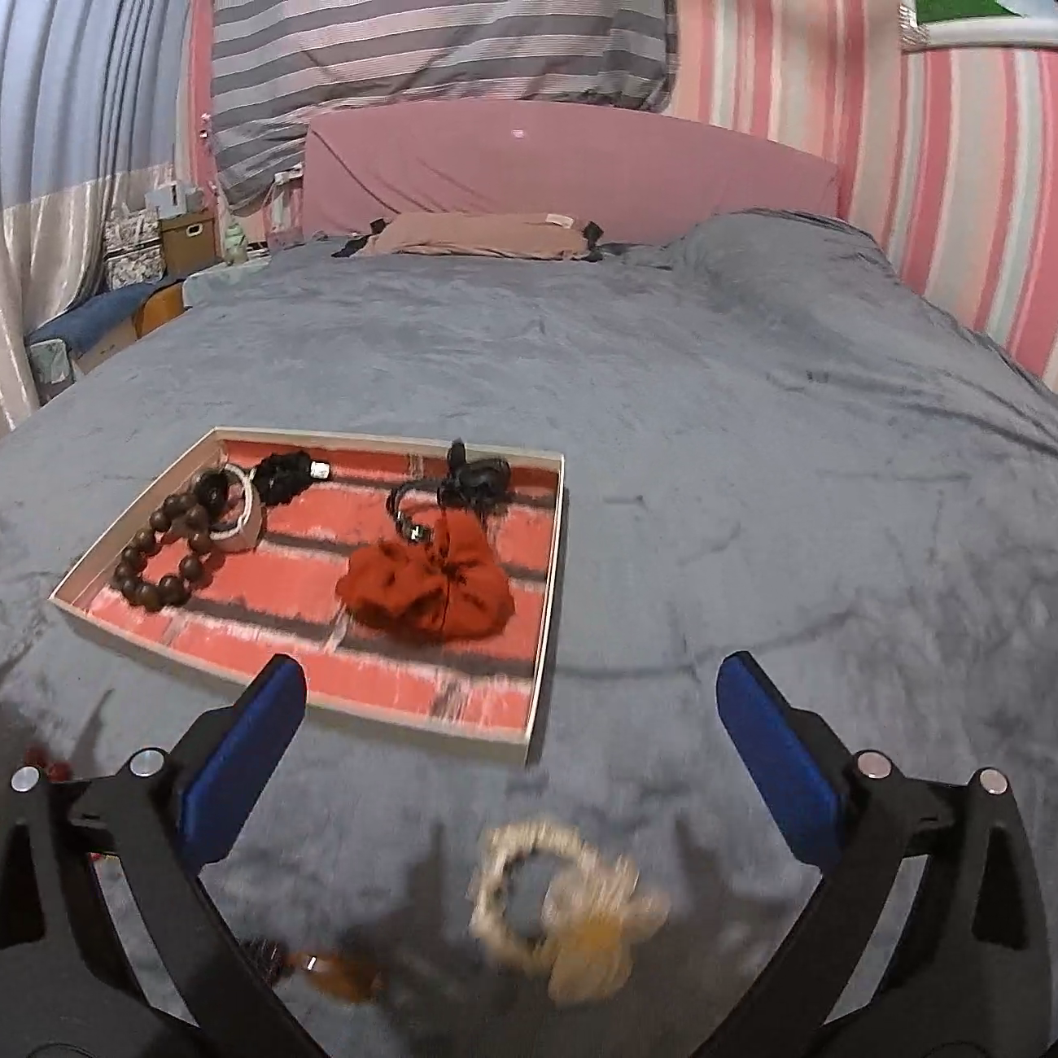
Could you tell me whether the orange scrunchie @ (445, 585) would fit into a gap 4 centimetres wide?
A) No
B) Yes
A
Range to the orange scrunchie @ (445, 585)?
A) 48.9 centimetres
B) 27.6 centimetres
B
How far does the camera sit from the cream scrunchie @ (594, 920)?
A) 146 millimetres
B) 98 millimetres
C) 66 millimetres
A
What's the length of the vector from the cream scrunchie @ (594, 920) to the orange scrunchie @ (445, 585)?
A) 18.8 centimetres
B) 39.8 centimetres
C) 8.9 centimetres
A
